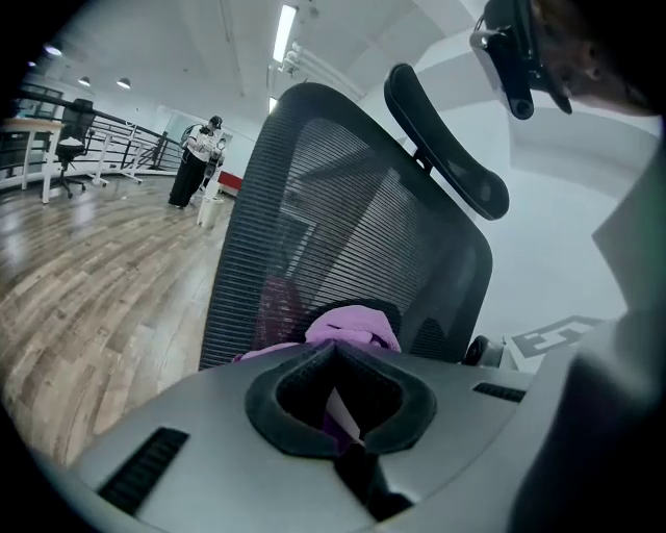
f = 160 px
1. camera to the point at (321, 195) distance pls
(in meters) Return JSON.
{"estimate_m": 0.154}
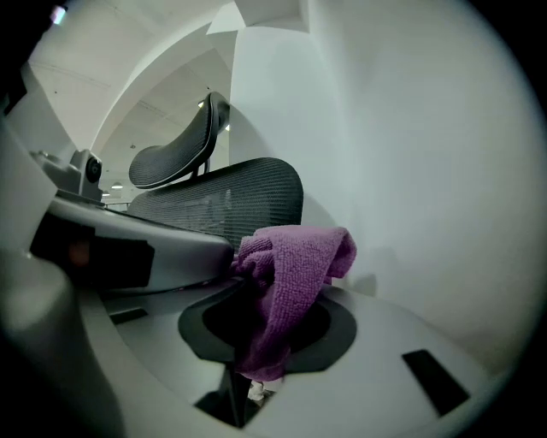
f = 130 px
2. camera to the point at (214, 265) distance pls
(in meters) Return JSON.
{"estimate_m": 0.086}
